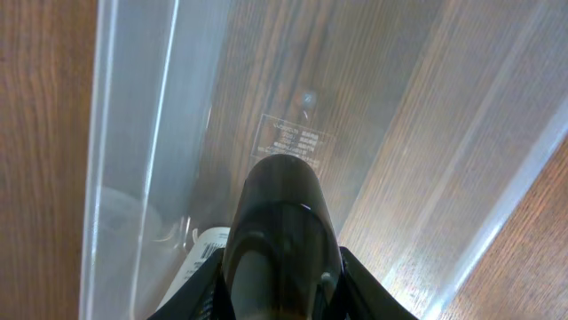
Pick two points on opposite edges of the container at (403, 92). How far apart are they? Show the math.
True span: about 31.0 cm
Edge pixels: (89, 160), (547, 160)
Apparent span = 547 - 89 = 458 px
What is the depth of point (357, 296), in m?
0.065
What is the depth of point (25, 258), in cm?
24.5
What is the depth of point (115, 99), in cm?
19.1
